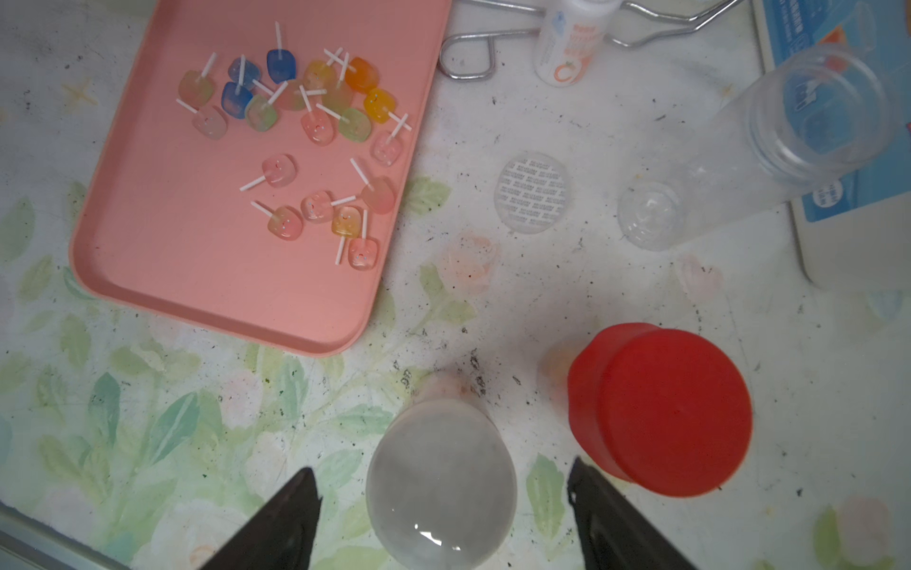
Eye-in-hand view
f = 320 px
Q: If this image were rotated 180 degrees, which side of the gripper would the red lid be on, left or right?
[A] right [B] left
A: [B] left
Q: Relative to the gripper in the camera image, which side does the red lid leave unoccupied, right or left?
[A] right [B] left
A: [B] left
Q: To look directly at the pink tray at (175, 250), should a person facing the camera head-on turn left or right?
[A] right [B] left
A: [A] right
